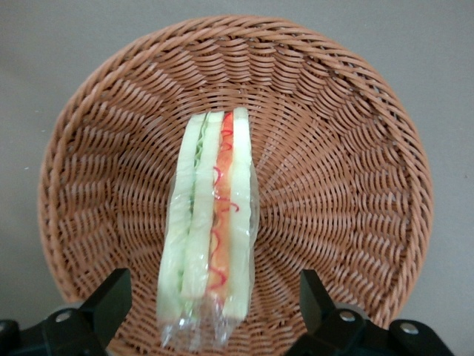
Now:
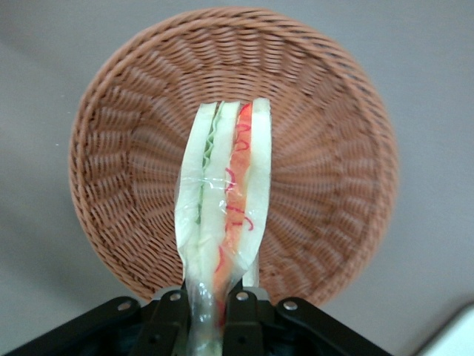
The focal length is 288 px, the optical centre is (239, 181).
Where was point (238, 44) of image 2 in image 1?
[250, 60]
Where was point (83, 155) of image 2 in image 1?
[58, 183]
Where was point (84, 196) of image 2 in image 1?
[56, 234]
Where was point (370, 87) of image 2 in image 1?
[403, 112]
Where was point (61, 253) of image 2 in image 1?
[22, 299]
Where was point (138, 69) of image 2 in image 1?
[131, 83]
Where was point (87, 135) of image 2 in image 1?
[64, 159]
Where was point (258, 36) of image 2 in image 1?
[275, 51]
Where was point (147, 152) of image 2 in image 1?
[136, 180]
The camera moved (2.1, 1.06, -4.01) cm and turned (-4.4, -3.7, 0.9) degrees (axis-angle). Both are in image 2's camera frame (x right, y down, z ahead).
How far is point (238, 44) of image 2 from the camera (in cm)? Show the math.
Match in image 1: (250, 60)
Lens distortion: small
Corrected for the turn = (250, 60) rotated by (4.4, 3.7, -0.9) degrees = (267, 32)
Disparity in x = 267 − 238 = 29 px
Pixels from centre = 267 − 239 = 28 px
Depth = (focal length × move right − pixels from centre × move ahead) / disparity = (288 × 2.1 − 28 × (-4.01)) / 29 = (604.8 − (-112.28)) / 29 = 717.08 / 29 = 24.7 cm
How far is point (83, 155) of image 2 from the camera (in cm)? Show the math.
Match in image 1: (58, 183)
Lens distortion: small
Corrected for the turn = (58, 183) rotated by (4.4, 3.7, -0.9) degrees = (83, 164)
Disparity in y = 164 − 155 = 9 px, too small to triangulate
Depth ≈ 25.8 cm
